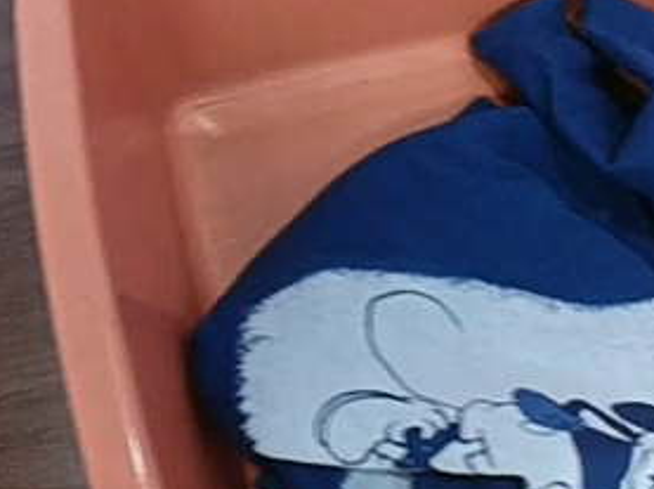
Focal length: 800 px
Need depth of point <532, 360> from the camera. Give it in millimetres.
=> 229 millimetres
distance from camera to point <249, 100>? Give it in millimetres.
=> 313 millimetres
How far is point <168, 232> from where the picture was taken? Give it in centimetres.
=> 26.7 centimetres
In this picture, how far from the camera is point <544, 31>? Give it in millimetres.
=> 301 millimetres
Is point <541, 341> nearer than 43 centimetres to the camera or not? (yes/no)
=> yes
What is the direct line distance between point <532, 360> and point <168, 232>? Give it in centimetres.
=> 12.6 centimetres
